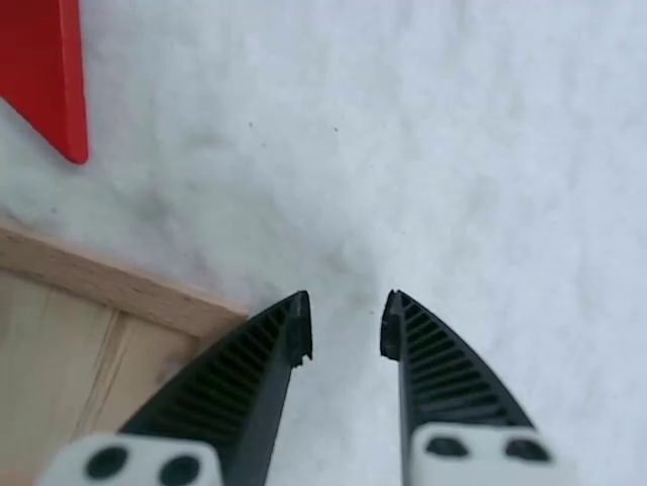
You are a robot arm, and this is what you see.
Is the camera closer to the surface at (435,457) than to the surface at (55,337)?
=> yes
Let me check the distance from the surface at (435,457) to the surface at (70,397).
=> 11 cm or so.
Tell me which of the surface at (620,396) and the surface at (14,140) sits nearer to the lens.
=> The surface at (14,140), by the look of it.
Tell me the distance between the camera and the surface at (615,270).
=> 13 cm or so.
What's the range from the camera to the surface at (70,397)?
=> About 13 cm.
